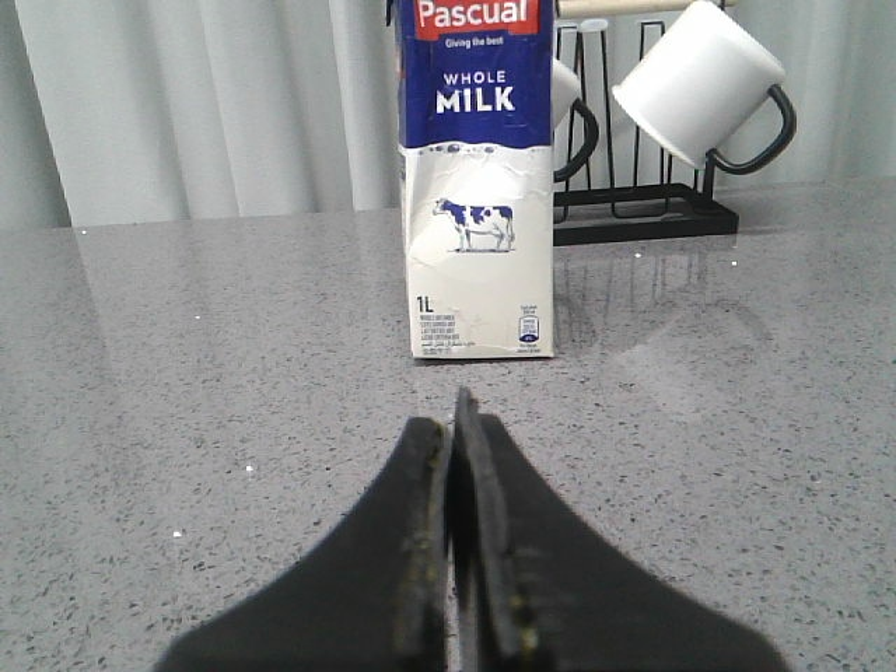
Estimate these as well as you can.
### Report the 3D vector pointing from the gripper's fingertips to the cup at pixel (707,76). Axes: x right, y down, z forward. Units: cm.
(17.9, -19.3, 36.3)

